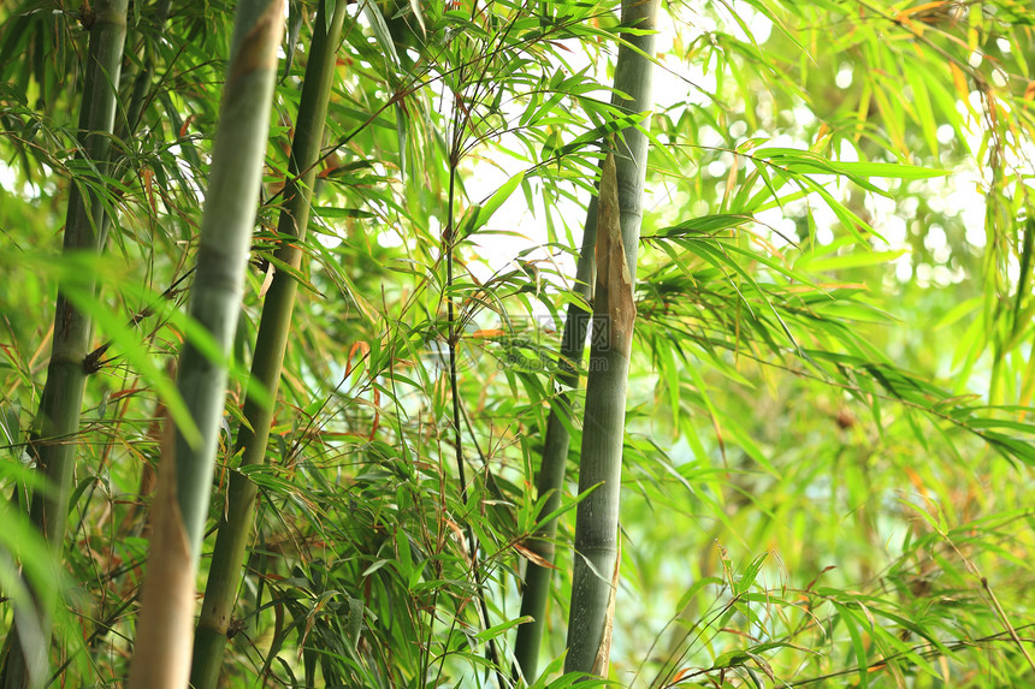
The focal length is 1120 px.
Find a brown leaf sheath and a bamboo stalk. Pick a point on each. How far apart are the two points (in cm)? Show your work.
Brown leaf sheath: at (613, 268), depth ≈ 138.2 cm
Bamboo stalk: at (554, 461), depth ≈ 160.2 cm
Offset in the image plane ≈ 26.8 cm
Depth offset = 160.2 - 138.2 = 22.0 cm
Straight-line distance = √(offset in the image plane² + depth offset²) = √(26.8² + 22.0²) = 34.7 cm
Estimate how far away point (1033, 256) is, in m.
1.88
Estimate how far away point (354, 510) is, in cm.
152.3
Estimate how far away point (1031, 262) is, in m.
1.87
